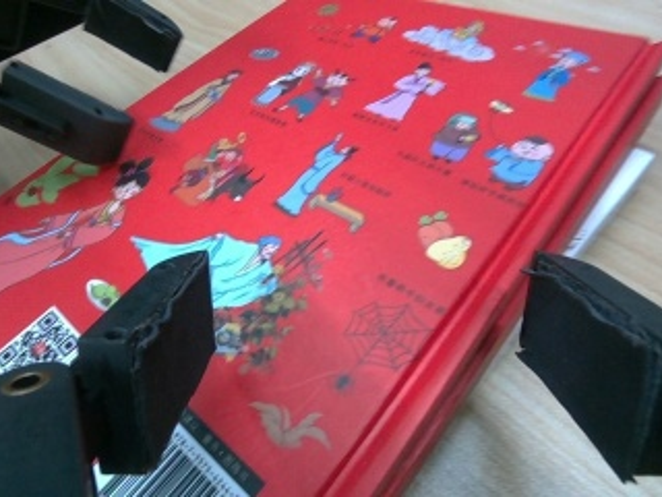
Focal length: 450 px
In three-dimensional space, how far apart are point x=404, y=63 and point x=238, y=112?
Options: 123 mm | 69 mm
69 mm
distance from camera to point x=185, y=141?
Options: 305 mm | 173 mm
173 mm
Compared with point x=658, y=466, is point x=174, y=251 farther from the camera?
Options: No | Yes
Yes
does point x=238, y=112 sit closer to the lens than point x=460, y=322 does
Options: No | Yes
No
